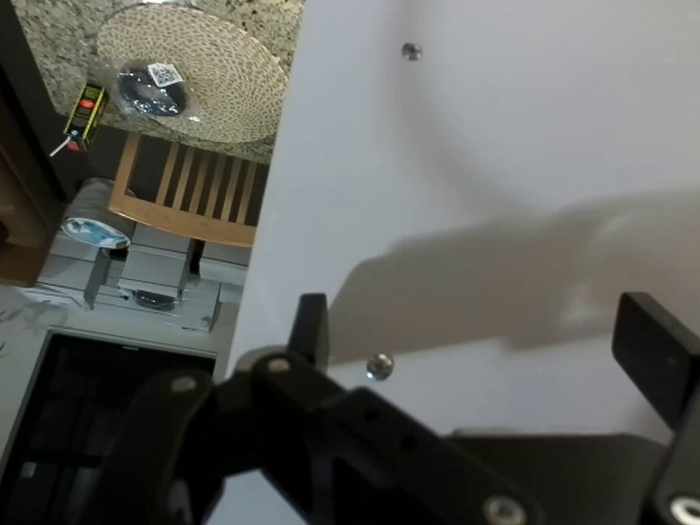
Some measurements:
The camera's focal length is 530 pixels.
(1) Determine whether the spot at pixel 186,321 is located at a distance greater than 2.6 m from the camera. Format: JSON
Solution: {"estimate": true}
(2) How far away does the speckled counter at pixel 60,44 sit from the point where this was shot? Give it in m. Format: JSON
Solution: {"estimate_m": 1.05}
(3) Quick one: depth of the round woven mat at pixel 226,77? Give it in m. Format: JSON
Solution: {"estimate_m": 1.06}
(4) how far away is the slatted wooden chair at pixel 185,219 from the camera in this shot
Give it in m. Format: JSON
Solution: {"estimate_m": 1.58}
